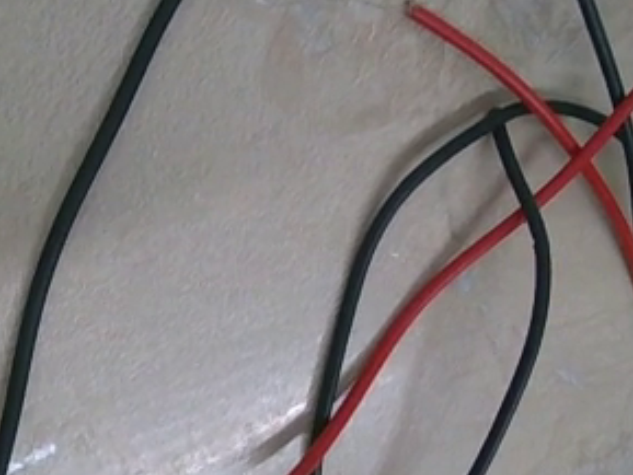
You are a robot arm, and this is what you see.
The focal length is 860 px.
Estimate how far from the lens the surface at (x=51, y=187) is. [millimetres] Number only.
149
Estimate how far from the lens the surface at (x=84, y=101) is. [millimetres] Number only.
151
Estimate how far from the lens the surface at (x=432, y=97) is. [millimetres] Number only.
188
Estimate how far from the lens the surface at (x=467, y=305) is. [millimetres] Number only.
199
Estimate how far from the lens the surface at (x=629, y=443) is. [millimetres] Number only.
231
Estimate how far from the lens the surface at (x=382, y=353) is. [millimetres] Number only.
185
